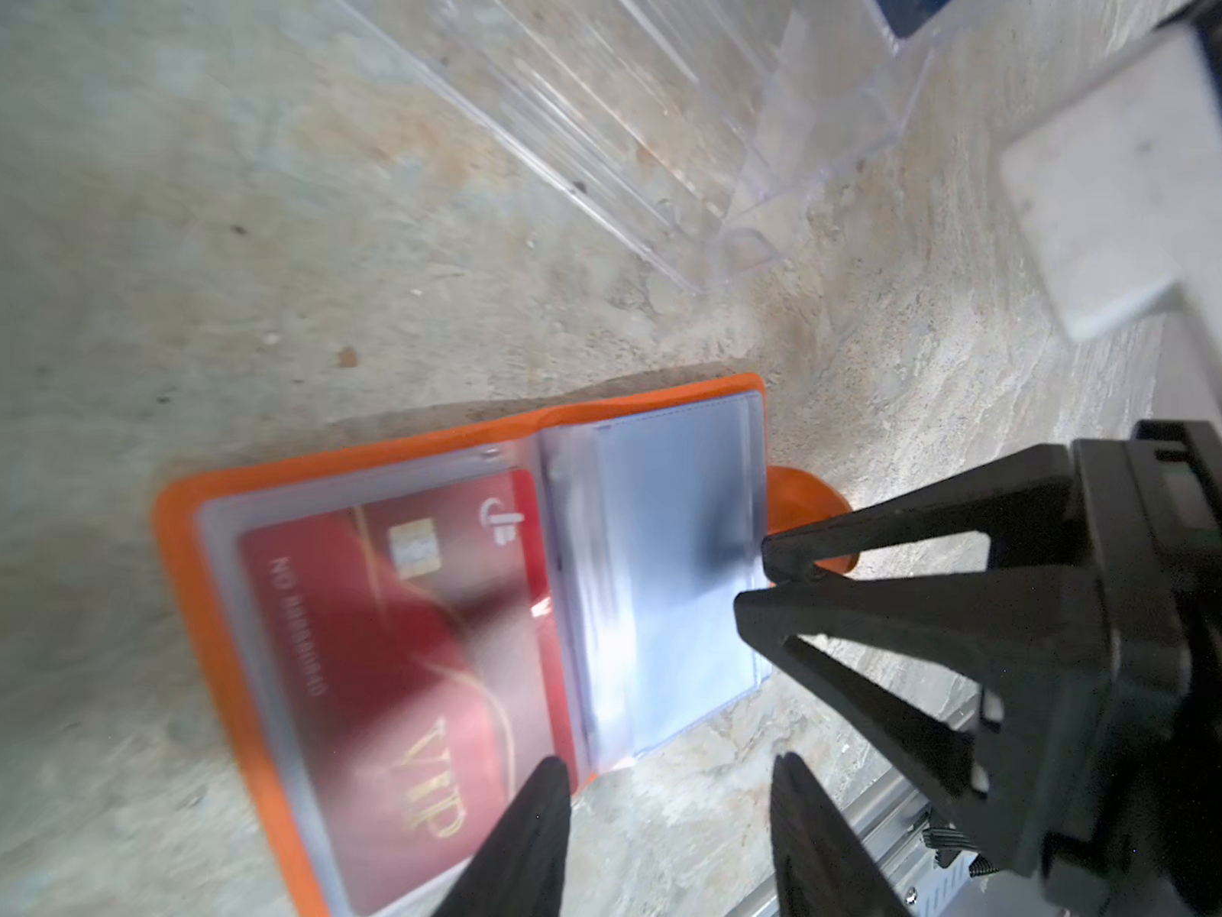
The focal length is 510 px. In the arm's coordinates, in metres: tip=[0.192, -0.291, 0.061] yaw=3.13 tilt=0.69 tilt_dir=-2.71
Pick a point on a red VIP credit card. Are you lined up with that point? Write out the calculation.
Red VIP credit card: pixel (405, 635)
Where the gripper would land if lowered straight down: (550, 670)
Error right in the image ≈ -0.032 m
Error up in the image ≈ 0.019 m
Image right, in the arm's axes = (cos(yaw), sin(yaw)) = (cos(3.13), sin(3.13)) = (-1.000, 0.012)
Image up, in the arm's axes = (-sin(yaw), cos(yaw)) = (-0.012, -1.000)
Move = error right · image right + error up · image up = -0.032 · (-1.000, 0.012) + 0.019 · (-0.012, -1.000) = (0.032, -0.019) m
Goal = tip + move = (0.192, -0.291) + (0.032, -0.019) = (0.224, -0.310) m
Distance to move = √(0.032² + (-0.019)²) = 0.037 m
Lined up (within 0.02 m)? 0.037 ≥ 0.02, so no
